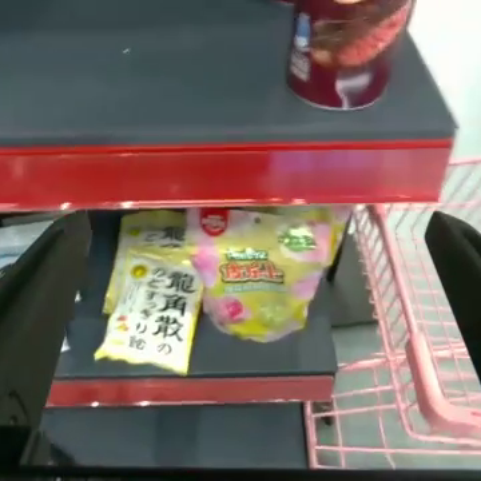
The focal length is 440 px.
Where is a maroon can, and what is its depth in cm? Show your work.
Position in the image: (348, 31)
Endpoints: (290, 54), (392, 54)
Size in the image = 392 − 290 = 102 px
Physical size ≈ 5.8 cm
Depth = focal length × physical size / size in the image = 440 × 5.8 / 102 = 25.0 cm
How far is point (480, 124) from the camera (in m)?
1.702
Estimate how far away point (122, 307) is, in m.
0.629
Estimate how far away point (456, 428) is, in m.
0.360
